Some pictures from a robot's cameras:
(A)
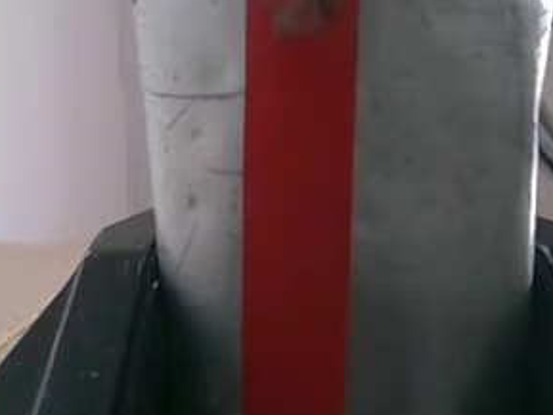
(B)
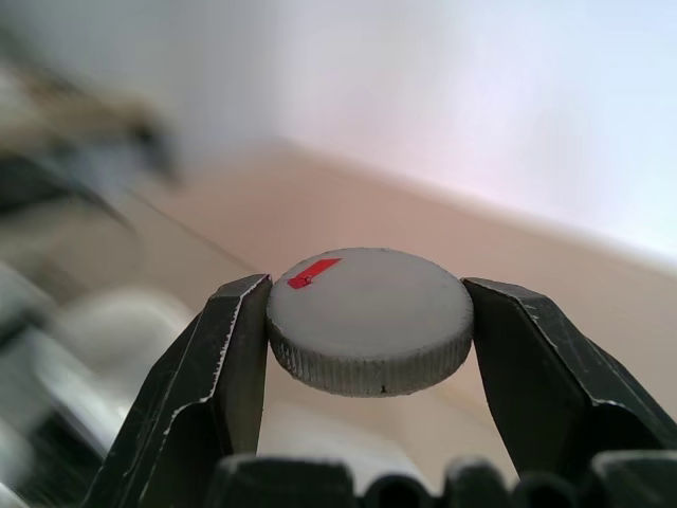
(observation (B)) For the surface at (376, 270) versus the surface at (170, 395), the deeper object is the surface at (376, 270).
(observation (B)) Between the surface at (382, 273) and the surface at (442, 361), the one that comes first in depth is the surface at (442, 361).
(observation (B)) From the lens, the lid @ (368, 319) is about 9.0 cm away.
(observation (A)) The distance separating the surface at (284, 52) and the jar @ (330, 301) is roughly 2.1 cm.
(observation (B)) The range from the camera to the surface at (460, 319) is 8.8 cm.
